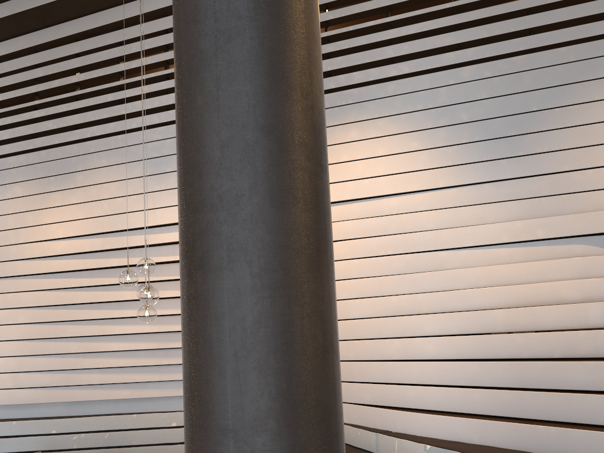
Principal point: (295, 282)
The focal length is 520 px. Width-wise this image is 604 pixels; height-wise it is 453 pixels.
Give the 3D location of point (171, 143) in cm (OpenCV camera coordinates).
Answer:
(-128, -144, 536)

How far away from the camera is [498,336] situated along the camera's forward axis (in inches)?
144

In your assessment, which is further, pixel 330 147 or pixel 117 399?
pixel 117 399

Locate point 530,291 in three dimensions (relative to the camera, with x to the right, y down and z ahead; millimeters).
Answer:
(1752, 62, 3885)

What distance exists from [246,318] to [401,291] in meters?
3.50

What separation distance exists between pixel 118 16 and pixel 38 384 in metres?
4.18

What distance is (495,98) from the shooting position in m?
4.40

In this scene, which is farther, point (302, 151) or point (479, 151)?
point (479, 151)

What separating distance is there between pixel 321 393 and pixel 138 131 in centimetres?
518

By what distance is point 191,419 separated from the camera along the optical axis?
1.13 m

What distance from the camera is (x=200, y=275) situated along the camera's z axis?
44.5 inches

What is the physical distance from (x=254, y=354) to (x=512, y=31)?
447 cm

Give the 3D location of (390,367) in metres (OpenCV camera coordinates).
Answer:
(0.76, 0.68, 4.17)

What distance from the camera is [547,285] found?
3.83 m

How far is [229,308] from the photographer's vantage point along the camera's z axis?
1091 mm

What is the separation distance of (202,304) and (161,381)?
202 inches

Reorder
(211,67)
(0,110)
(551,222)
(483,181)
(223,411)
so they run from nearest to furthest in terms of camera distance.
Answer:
(223,411), (211,67), (551,222), (483,181), (0,110)

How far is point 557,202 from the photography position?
418 centimetres

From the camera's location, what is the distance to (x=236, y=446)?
3.48ft

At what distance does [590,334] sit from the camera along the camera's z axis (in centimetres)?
325

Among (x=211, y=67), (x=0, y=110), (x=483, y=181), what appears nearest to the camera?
(x=211, y=67)

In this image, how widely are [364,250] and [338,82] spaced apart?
161 centimetres

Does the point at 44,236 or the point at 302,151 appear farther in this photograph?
the point at 44,236
